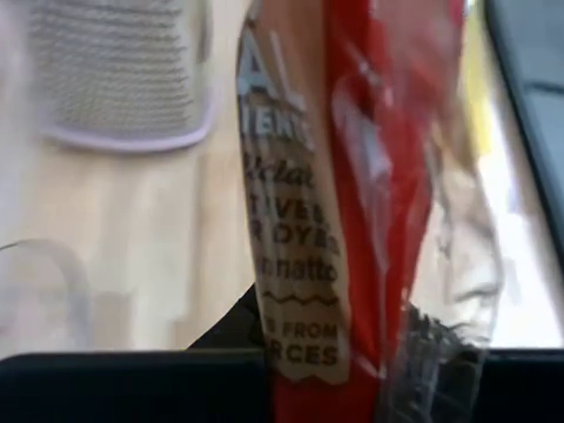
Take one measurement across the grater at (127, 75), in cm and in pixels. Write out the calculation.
Actual size: about 12.5 cm
Opposite edges: (34, 75), (206, 75)
Apparent size = 206 - 34 = 172 px
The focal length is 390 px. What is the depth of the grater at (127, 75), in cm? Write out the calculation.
Distance from the camera = focal length * actual size / apparent size = 390 * 12.5 / 172 = 28.3 cm
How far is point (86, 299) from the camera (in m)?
0.30
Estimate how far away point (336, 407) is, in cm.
6.0
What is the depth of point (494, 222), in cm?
43.5
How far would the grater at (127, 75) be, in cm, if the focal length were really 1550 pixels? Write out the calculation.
Distance from the camera = focal length * actual size / apparent size = 1550 * 12.5 / 172 = 112.6 cm
